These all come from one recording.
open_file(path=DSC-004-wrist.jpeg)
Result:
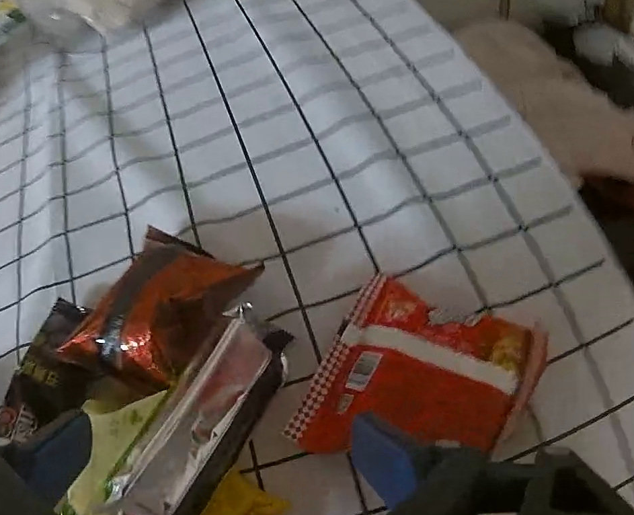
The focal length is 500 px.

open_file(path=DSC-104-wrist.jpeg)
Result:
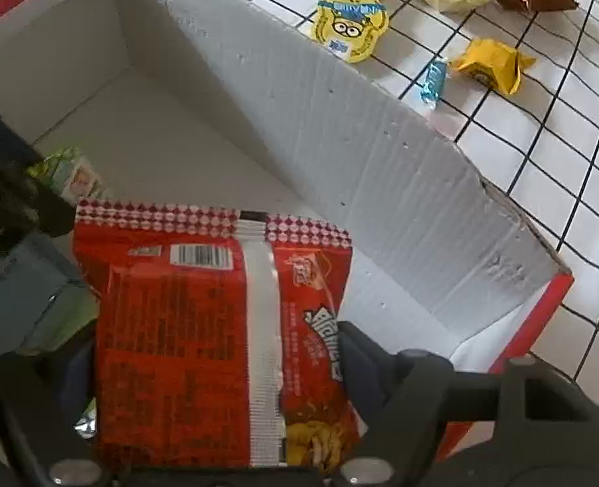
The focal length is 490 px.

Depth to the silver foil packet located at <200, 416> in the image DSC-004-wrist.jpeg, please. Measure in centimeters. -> 20.4
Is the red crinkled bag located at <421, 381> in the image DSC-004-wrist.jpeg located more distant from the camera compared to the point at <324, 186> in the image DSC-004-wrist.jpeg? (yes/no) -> no
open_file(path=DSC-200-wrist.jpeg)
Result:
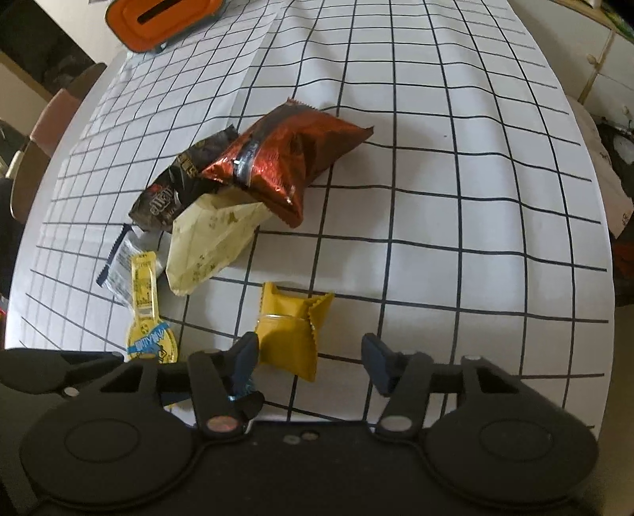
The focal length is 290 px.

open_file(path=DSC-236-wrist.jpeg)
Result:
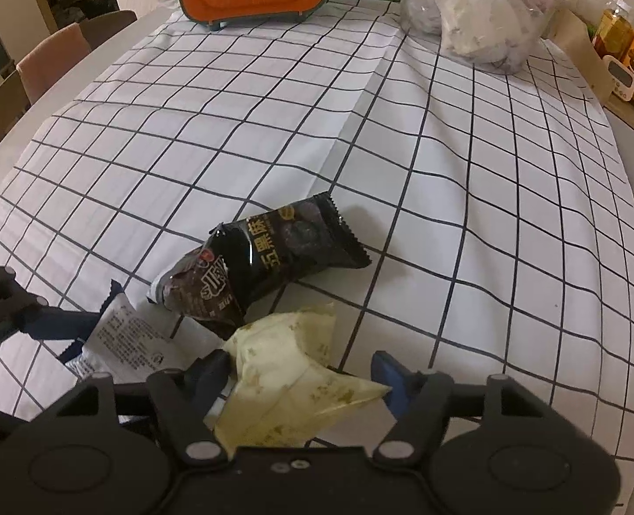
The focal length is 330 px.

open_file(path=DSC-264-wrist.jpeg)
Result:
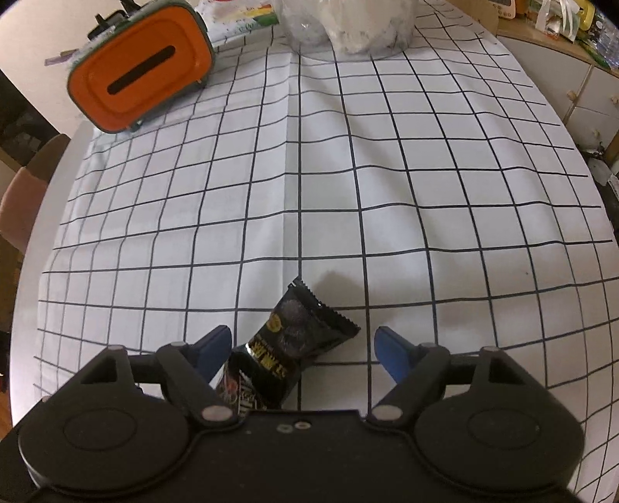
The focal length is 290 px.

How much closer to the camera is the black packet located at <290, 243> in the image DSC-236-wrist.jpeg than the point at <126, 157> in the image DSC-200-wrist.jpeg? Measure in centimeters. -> 11.7
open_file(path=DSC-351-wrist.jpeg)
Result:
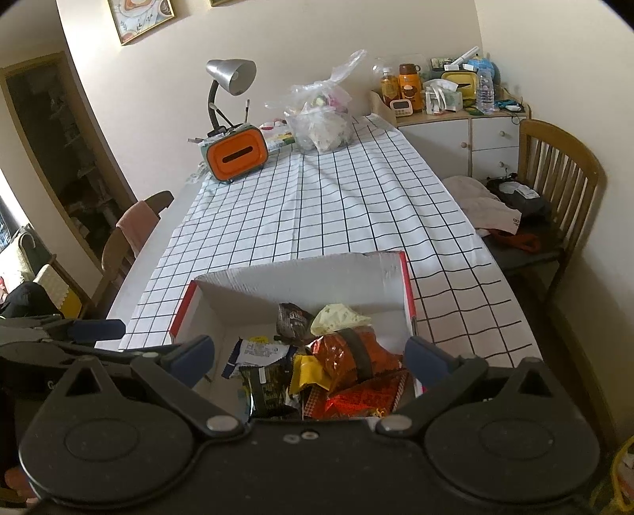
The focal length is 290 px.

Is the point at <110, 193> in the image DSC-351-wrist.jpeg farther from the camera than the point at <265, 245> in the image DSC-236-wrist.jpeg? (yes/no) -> yes
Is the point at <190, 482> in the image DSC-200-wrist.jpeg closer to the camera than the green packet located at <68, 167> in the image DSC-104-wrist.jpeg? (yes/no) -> yes
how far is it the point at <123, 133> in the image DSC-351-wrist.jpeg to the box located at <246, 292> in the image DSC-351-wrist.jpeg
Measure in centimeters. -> 128.2
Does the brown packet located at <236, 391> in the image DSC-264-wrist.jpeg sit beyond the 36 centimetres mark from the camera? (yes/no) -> no
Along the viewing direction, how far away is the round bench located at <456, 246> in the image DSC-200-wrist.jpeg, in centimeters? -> 17.2
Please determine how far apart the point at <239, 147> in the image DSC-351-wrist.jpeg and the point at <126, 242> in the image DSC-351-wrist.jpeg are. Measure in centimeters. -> 49.6
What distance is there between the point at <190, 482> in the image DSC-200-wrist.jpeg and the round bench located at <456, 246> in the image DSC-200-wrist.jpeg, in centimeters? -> 18.2
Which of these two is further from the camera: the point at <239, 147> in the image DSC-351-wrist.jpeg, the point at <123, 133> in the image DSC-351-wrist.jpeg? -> point at <123, 133> in the image DSC-351-wrist.jpeg
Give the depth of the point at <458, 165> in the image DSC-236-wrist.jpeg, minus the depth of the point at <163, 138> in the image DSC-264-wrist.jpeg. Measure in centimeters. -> -6.7
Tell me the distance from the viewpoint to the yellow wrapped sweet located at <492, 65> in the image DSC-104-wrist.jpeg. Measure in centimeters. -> 30.9
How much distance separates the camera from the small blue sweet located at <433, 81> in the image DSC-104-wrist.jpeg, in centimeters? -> 31.5
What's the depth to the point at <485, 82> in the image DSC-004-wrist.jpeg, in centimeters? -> 33.6
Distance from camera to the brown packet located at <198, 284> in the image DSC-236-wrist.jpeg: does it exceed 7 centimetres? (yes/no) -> yes
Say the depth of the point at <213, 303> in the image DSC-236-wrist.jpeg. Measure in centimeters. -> 14.9
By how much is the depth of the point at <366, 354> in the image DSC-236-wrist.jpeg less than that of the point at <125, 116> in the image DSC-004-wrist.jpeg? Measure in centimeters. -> 21.2
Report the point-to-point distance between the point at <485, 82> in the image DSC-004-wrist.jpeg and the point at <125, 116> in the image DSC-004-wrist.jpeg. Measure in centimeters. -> 28.3
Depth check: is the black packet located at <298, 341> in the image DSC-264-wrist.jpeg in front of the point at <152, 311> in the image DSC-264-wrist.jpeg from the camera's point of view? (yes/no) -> yes
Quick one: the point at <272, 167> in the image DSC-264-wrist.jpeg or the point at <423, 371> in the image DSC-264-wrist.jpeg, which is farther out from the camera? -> point at <272, 167> in the image DSC-264-wrist.jpeg
